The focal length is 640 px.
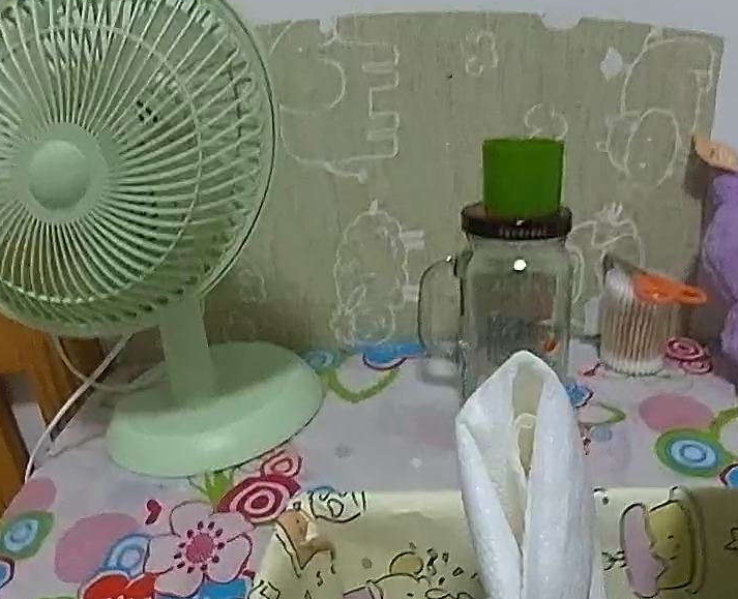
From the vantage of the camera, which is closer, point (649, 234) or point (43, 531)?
point (43, 531)

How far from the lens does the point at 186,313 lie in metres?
0.442

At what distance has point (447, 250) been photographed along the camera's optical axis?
54.2 centimetres

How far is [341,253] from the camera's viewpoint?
0.550 meters

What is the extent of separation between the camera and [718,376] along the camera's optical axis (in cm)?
45.9

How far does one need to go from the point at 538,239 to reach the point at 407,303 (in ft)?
0.627

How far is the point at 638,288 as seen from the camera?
0.440 meters

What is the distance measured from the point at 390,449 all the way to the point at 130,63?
284 mm

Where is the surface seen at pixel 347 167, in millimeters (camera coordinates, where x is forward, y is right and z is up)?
(526, -21, 111)

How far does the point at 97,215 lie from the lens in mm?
310

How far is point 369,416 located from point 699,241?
0.327 metres

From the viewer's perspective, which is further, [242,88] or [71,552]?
[71,552]

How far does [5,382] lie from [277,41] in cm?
42.5

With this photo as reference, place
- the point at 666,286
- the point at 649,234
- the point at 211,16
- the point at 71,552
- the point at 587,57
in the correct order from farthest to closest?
1. the point at 649,234
2. the point at 587,57
3. the point at 666,286
4. the point at 71,552
5. the point at 211,16

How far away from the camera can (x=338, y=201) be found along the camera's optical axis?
535 mm

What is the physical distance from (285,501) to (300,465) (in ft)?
0.122

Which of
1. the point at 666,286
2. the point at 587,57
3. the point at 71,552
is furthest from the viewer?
the point at 587,57

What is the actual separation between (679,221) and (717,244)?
0.068 metres

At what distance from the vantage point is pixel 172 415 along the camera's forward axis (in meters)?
0.440

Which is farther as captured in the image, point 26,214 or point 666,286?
point 666,286

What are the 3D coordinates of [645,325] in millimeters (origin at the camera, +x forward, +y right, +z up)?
(457, 210, -15)

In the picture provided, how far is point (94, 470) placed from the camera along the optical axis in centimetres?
42.5

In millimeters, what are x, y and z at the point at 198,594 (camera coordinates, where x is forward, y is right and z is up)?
(300, -96, -145)
